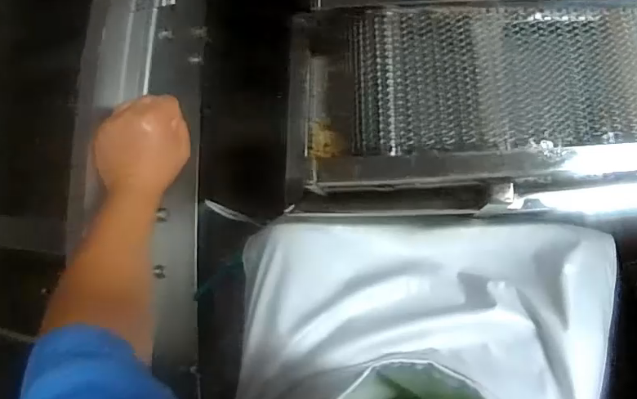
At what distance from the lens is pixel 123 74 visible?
480 millimetres

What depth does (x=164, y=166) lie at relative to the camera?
1.435ft

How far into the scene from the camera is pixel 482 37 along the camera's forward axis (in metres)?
0.479

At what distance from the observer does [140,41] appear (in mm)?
489

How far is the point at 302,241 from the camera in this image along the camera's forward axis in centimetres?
63.5

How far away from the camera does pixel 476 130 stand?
0.467 m

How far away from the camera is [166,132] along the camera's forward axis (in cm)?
44.3

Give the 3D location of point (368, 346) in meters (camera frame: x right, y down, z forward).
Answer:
(0.054, 0.162, 0.534)

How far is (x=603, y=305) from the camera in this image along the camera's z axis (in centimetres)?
53.4

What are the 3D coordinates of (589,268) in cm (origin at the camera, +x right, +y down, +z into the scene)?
(33.0, 9.6, 55.2)

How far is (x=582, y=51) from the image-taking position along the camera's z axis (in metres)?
0.452

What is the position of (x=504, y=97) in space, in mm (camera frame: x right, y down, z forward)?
(184, -96, 466)
